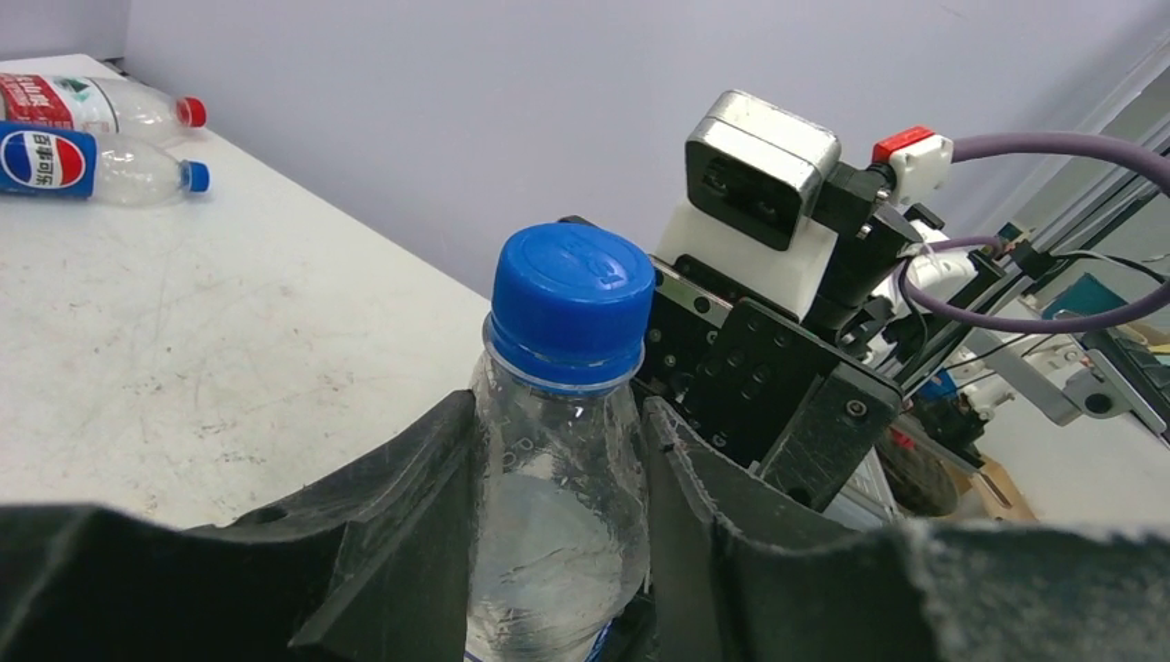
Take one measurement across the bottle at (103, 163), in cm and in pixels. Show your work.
Physical size: about 6.0 cm
Edge pixels: (100, 201), (106, 135)
Apparent size = sqrt((106 - 100)^2 + (201 - 135)^2) = 66 px
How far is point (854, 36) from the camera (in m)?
0.628
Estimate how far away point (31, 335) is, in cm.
42.4
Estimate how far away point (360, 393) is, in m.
0.546
